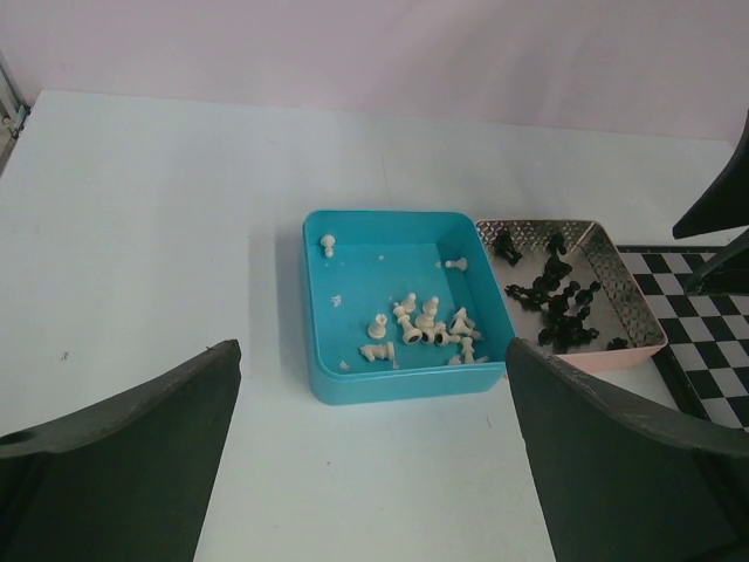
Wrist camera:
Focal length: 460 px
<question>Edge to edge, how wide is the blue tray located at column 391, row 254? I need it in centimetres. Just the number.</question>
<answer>19.0</answer>
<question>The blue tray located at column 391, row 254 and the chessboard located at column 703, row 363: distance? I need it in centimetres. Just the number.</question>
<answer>36.0</answer>
